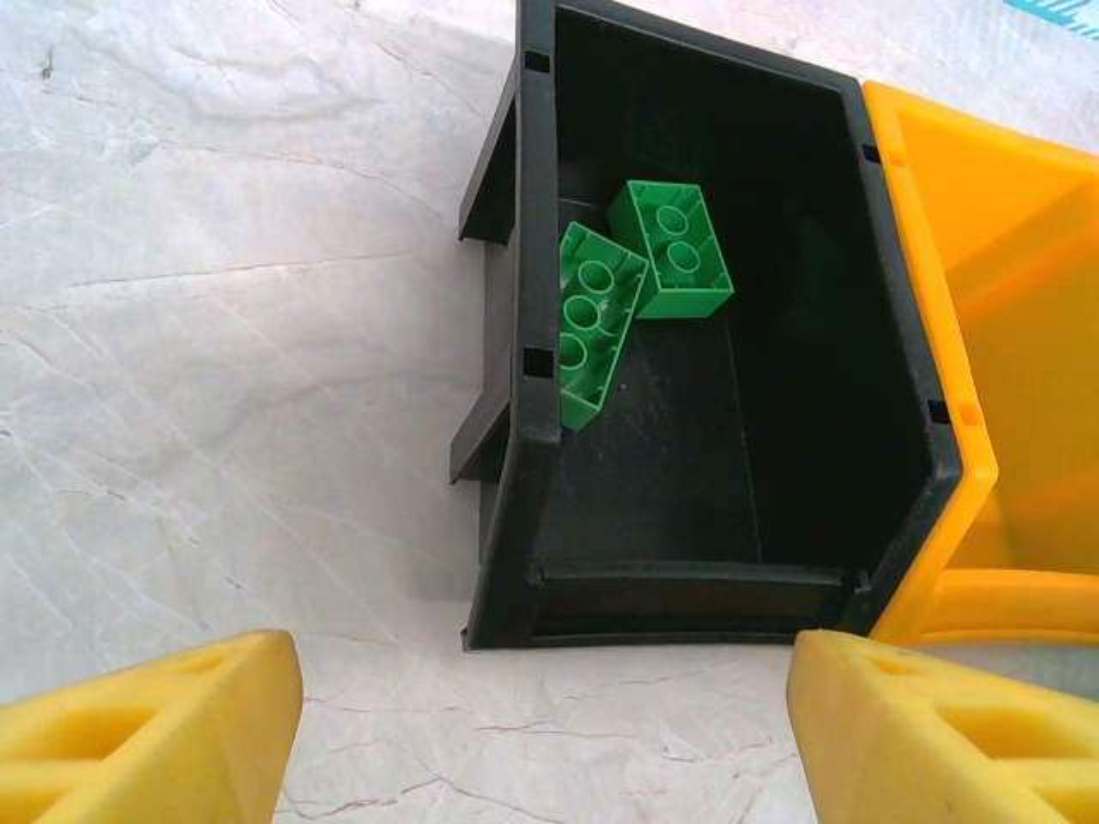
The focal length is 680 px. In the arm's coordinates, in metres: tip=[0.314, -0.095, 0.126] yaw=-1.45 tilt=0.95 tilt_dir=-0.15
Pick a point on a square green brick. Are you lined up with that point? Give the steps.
Square green brick: at (658, 218)
Spot straight below the gripper: (410, 701)
Error right in the picture: about 0.072 m
Error up in the picture: about 0.160 m
Picture right, in the arm's axes = (cos(yaw), sin(yaw)) = (cos(-1.45), sin(-1.45)) = (0.121, -0.993)
Picture up, in the arm's axes = (-sin(yaw), cos(yaw)) = (0.993, 0.121)
Move = error right * picture right + error up * picture up = 0.072 * (0.121, -0.993) + 0.160 * (0.993, 0.121) = (0.168, -0.052) m
New position = tip + move = (0.314, -0.095) + (0.168, -0.052) = (0.482, -0.147) m
Length of the move = sqrt(0.168^2 + (-0.052)^2) = 0.176 m
Lined up (within 0.02 m)? 0.176 >= 0.02, so no
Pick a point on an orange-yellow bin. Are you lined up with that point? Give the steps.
Orange-yellow bin: at (993, 205)
Spot straight below the gripper: (410, 701)
Error right in the picture: about 0.211 m
Error up in the picture: about 0.183 m
Picture right, in the arm's axes = (cos(yaw), sin(yaw)) = (cos(-1.45), sin(-1.45)) = (0.121, -0.993)
Picture up, in the arm's axes = (-sin(yaw), cos(yaw)) = (0.993, 0.121)
Move = error right * picture right + error up * picture up = 0.211 * (0.121, -0.993) + 0.183 * (0.993, 0.121) = (0.207, -0.187) m
New position = tip + move = (0.314, -0.095) + (0.207, -0.187) = (0.521, -0.282) m
Length of the move = sqrt(0.207^2 + (-0.187)^2) = 0.279 m
Lined up (within 0.02 m)? 0.279 >= 0.02, so no
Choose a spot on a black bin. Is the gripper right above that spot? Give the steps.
Black bin: at (761, 479)
Spot straight below the gripper: (410, 701)
Error right in the picture: about 0.116 m
Error up in the picture: about 0.073 m
Picture right, in the arm's axes = (cos(yaw), sin(yaw)) = (cos(-1.45), sin(-1.45)) = (0.121, -0.993)
Picture up, in the arm's axes = (-sin(yaw), cos(yaw)) = (0.993, 0.121)
Move = error right * picture right + error up * picture up = 0.116 * (0.121, -0.993) + 0.073 * (0.993, 0.121) = (0.087, -0.106) m
New position = tip + move = (0.314, -0.095) + (0.087, -0.106) = (0.401, -0.201) m
Length of the move = sqrt(0.087^2 + (-0.106)^2) = 0.137 m
Lined up (within 0.02 m)? 0.137 >= 0.02, so no
